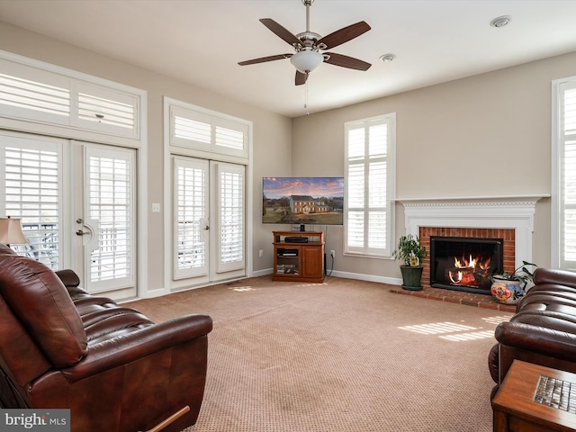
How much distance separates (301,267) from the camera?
5.57 metres

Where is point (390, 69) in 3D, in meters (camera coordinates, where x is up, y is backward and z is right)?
(1.88, -4.37, 1.32)

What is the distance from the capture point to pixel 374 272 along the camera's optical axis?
5562 mm

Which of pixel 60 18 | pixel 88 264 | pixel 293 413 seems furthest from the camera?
pixel 88 264

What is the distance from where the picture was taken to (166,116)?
4.64m

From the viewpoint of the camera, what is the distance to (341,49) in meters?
3.86

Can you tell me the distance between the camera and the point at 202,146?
16.8ft

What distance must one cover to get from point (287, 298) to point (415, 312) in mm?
1581

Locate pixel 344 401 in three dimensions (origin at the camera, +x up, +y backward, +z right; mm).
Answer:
(-1103, -2014, 334)

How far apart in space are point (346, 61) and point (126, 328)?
2.70 meters

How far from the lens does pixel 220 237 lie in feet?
17.6

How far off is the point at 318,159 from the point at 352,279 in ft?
7.35

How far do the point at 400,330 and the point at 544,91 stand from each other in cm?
339

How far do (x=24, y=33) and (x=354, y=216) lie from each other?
4825mm

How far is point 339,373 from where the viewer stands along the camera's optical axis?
7.82 feet

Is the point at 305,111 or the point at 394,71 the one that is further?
the point at 305,111

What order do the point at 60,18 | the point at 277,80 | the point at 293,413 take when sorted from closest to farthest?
the point at 293,413 < the point at 60,18 < the point at 277,80

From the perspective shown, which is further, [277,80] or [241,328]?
[277,80]

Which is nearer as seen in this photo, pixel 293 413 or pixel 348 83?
pixel 293 413

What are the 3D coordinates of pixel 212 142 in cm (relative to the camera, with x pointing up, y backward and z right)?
(114, -525, -116)

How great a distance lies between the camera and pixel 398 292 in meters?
4.78

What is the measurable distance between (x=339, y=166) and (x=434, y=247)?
206 cm

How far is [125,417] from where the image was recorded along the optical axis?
1.46 m
